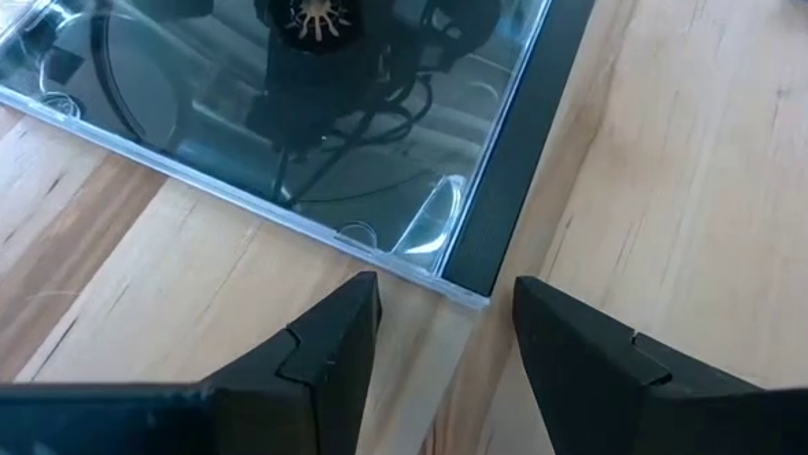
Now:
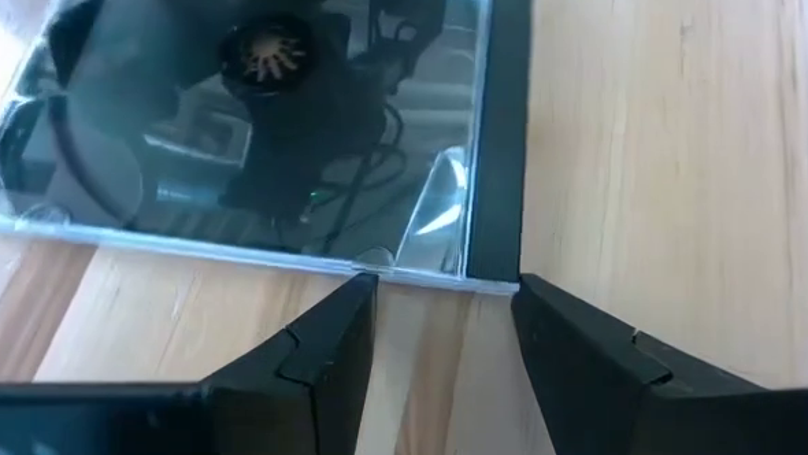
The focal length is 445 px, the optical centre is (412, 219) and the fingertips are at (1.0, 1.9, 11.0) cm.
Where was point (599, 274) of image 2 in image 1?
[657, 300]
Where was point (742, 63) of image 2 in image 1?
out of view
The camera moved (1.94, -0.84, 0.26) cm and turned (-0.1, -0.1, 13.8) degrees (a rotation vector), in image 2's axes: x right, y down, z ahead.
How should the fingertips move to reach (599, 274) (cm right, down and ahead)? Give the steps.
In image 1: (657, 300)
Lens distortion: small
Without the rotation = (657, 300) rotated by (0.1, 0.1, -13.8) degrees = (670, 238)
Parallax in x = 670 - 599 = 71 px
Pixels from centre = 670 - 412 = 258 px
Depth = (focal length * move right - pixels from centre * move ahead) / parallax = (445 * 1.94 - 258 * 0.26) / 71 = (863.3 - 67.08) / 71 = 796.22 / 71 = 11.2 cm
Right of the camera = (x - centre x) * depth / focal length = (599 - 412) * 11.2 / 445 = 4.7 cm
Down from the camera = (y - centre y) * depth / focal length = (274 - 219) * 11.2 / 445 = 1.4 cm
Offset = (right, down, depth) - fingertips = (4.7, 1.4, 11.2) - (1.0, 1.9, 11.0) = (3.7, -0.5, 0.2) cm
Between the fingers? maybe
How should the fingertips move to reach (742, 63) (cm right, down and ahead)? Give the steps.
In image 1: out of view, so can't triangulate
Depth: about 12.9 cm
Right of the camera: about 9.7 cm
Down from the camera: about -4.6 cm
Offset = (right, down, depth) - fingertips = (9.7, -4.6, 12.9) - (1.0, 1.9, 11.0) = (8.7, -6.5, 1.9) cm
Between the fingers? no
